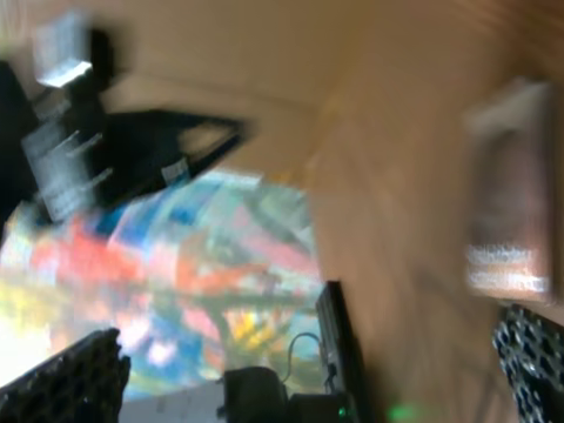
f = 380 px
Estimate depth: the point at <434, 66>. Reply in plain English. 415 millimeters or so.
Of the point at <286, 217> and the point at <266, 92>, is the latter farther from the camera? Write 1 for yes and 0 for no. 0
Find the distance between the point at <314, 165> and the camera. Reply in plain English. 833 millimeters.
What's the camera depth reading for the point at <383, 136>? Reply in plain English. Looks like 515 millimeters.
